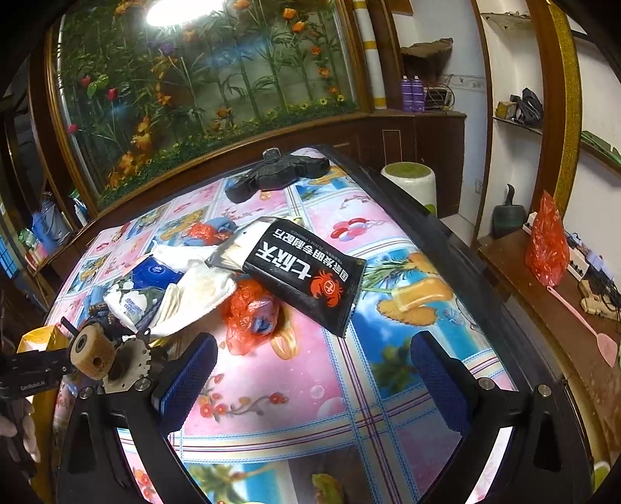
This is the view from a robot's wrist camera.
(1) Quick one: depth of pixel (475, 244) (mm)? Roughly is fine. Number only.
Solution: 1095
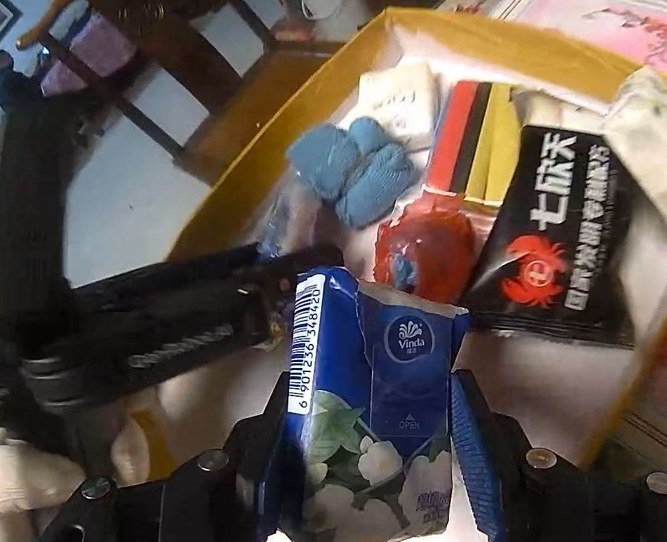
(2) Quick one: depth of pixel (245, 195) (mm)? Roughly is fine. Number only.
Solution: 242
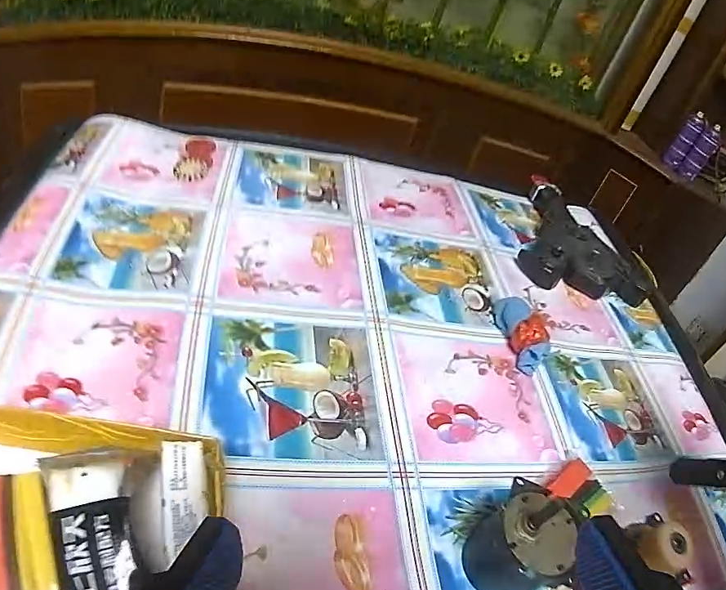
(3) Quick one: depth of pixel (342, 335) (mm)? Roughly is fine. Number only.
Solution: 411
